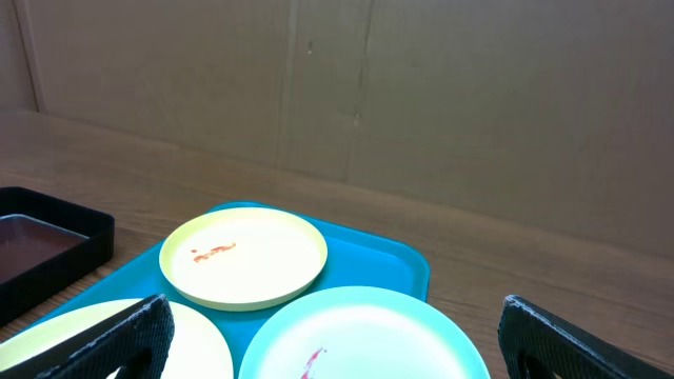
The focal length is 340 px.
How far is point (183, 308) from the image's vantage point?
0.300m

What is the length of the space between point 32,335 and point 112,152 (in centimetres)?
49.4

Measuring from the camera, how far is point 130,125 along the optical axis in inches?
31.23

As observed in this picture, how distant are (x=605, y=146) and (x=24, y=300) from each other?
28.49 inches

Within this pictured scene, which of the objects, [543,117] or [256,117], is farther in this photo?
[256,117]

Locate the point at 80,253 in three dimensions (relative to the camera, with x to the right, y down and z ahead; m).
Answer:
(-0.257, 0.066, 0.343)

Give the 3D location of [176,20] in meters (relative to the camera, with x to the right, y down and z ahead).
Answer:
(-0.308, -0.328, 0.663)

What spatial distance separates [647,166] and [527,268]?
0.805 ft

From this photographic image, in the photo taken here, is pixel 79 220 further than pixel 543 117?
No

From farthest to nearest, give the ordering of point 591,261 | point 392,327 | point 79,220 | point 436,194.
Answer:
point 436,194
point 591,261
point 79,220
point 392,327

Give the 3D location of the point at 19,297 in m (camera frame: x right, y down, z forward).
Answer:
(-0.276, 0.096, 0.297)

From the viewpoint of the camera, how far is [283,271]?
388mm

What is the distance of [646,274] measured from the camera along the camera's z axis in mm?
468

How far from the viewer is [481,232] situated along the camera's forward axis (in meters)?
0.531

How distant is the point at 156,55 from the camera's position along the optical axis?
2.314ft

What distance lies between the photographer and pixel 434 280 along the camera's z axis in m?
0.412

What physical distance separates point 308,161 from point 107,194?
0.338 m

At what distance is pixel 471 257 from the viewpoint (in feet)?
1.528

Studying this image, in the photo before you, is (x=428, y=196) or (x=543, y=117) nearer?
(x=543, y=117)

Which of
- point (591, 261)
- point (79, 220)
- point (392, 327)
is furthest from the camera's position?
point (591, 261)

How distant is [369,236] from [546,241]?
11.42 inches

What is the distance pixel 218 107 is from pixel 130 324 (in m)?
0.679

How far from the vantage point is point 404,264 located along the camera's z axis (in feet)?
1.396
